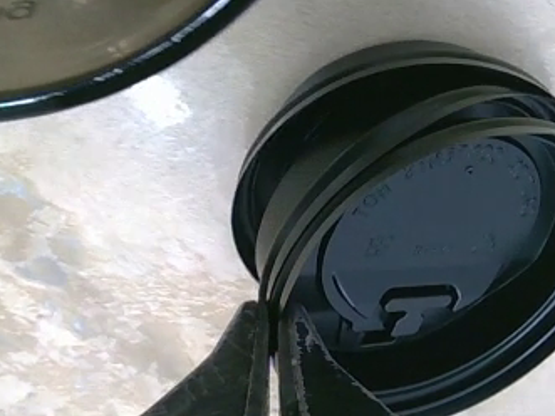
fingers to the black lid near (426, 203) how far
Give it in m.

0.045 m.

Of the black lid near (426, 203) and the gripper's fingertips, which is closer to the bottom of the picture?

The gripper's fingertips.

